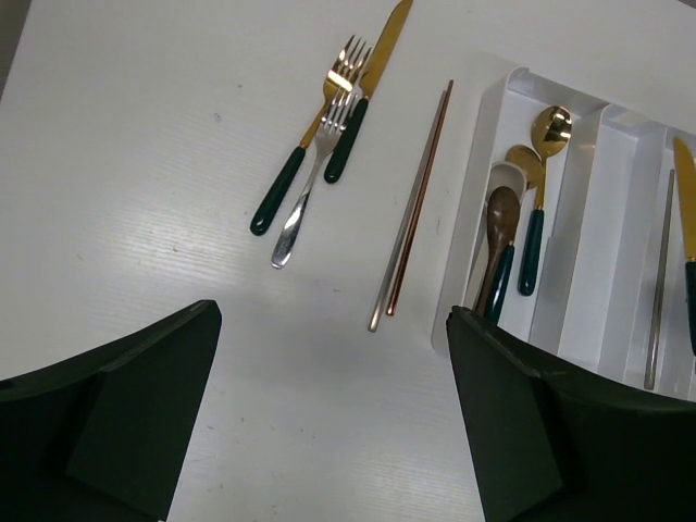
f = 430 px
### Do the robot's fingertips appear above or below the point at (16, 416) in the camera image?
Above.

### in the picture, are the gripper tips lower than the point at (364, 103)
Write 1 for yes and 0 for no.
1.

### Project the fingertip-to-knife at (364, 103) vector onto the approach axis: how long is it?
10.5 inches.

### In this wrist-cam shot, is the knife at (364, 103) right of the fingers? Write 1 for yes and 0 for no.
1

